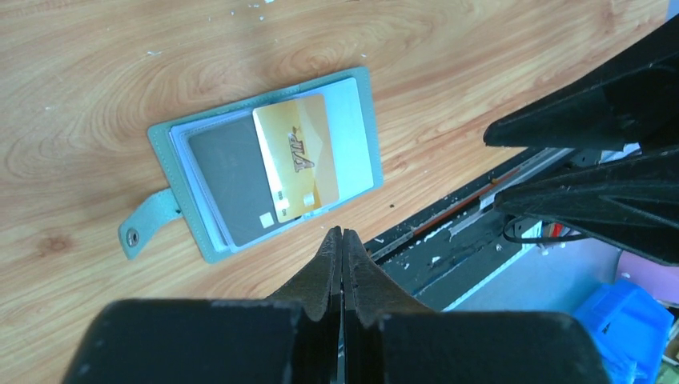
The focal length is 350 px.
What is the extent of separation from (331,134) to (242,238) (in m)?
0.101

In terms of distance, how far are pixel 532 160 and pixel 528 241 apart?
10.1cm

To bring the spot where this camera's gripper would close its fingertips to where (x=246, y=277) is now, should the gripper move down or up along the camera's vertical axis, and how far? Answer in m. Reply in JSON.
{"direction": "down", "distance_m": 0.047}

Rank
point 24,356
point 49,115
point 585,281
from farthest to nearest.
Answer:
point 585,281, point 24,356, point 49,115

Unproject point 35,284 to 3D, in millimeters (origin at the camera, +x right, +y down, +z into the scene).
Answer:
(-183, 52, 202)

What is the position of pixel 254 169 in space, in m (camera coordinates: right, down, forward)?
(-0.063, -0.018, 0.238)

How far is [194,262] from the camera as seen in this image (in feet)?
0.812

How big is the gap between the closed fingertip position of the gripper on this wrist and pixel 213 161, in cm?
11.8

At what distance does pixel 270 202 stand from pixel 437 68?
0.188 metres

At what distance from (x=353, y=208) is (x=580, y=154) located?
0.355 meters

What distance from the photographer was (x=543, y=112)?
0.147 m

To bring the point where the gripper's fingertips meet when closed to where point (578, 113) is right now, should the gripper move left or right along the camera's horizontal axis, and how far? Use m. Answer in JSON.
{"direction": "right", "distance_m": 0.101}

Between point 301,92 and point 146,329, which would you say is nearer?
point 146,329

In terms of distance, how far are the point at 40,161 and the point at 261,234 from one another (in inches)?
5.28

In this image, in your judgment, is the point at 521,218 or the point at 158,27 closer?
the point at 158,27

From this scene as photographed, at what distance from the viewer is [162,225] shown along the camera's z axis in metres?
0.225

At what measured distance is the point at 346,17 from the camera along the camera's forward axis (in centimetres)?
24.8

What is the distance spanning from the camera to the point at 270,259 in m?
0.280

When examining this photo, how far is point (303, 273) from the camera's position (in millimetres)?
95

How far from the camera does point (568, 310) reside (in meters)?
0.654

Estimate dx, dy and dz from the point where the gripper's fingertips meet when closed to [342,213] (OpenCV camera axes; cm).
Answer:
(-0.2, -0.2, 15.4)

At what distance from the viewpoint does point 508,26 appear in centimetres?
33.5

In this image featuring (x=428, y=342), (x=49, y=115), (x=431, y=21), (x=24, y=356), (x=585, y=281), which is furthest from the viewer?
(x=585, y=281)

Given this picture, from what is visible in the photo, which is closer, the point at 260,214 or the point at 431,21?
the point at 260,214

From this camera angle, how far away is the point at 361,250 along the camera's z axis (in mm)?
116

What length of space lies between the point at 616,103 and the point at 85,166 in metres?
0.267

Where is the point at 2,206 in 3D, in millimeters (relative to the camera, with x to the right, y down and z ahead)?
(-184, 6, 183)
